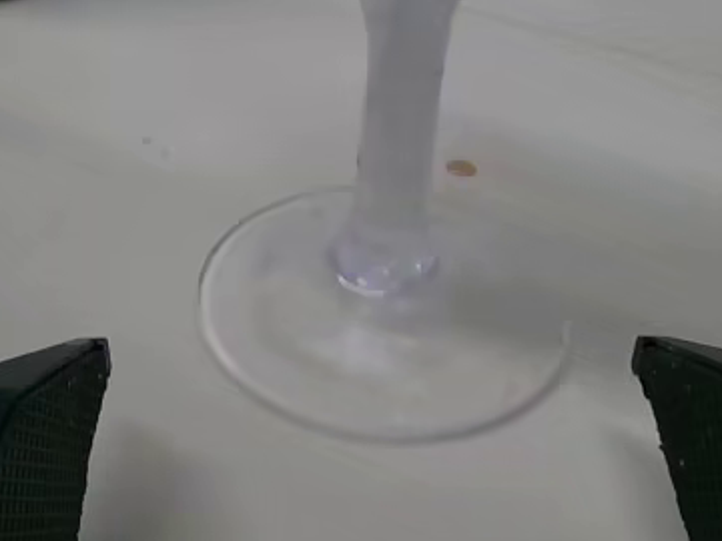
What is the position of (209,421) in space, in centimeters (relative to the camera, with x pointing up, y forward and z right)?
(-2.5, 12.7, -2.5)

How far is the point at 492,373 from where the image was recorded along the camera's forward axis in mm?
137

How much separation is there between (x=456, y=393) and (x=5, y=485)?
0.270ft

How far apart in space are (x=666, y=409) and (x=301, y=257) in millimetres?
78

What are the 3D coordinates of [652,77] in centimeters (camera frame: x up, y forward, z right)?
(5.3, 22.6, 8.0)

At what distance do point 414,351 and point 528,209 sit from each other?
0.05 m

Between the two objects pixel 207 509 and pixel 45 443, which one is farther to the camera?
pixel 207 509

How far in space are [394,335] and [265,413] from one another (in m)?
0.03

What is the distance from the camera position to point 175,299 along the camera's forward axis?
147 millimetres

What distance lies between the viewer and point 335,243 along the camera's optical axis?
159 millimetres

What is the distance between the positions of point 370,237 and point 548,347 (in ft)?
0.12

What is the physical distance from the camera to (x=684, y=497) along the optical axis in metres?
0.09

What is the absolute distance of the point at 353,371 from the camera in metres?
0.14

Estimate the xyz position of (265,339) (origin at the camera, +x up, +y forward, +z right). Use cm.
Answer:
(-1.2, 13.9, -1.7)

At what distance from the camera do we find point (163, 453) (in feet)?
0.40

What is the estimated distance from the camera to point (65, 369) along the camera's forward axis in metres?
0.08

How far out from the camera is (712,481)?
88mm

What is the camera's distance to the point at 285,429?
0.13 metres

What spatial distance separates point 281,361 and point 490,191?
0.07m
